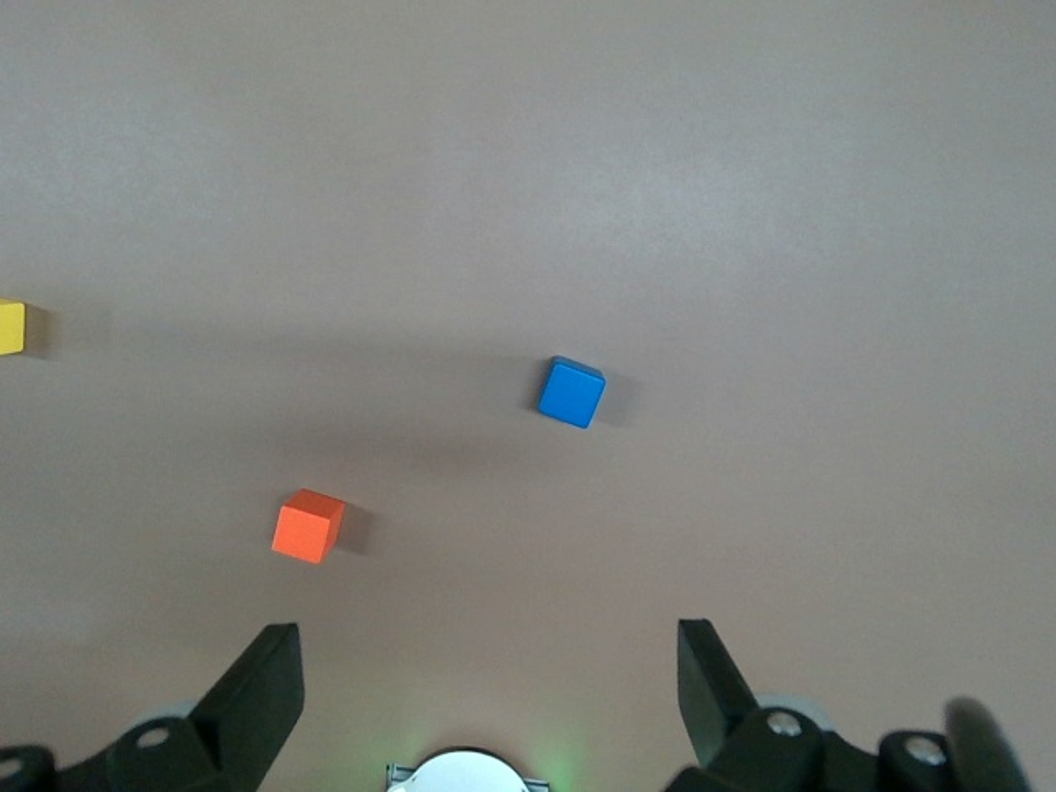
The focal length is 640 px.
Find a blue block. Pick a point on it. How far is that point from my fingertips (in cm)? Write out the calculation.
Where the fingertips would meet: at (490, 631), depth ≈ 16.4 cm
Blue block: at (573, 388), depth ≈ 58.2 cm
Forward = object depth - fingertip depth = 58.2 - 16.4 = 41.8 cm
Right of the fingertips ≈ 4.8 cm
Down from the fingertips ≈ -6.9 cm
Straight-line distance = √(forward² + right² + down²) = √(41.8² + 4.8² + (-6.9)²) = 42.6 cm
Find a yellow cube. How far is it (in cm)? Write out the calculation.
Position in the image: (12, 312)
Opposite edges: (13, 302), (13, 352)
Size in pixels = 352 - 302 = 50 px
Actual size ≈ 4.9 cm
Distance from the camera = focal length × actual size / size in pixels = 640 × 4.9 / 50 = 62.7 cm
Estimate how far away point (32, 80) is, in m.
0.58
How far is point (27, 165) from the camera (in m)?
0.60
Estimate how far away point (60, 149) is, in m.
0.60
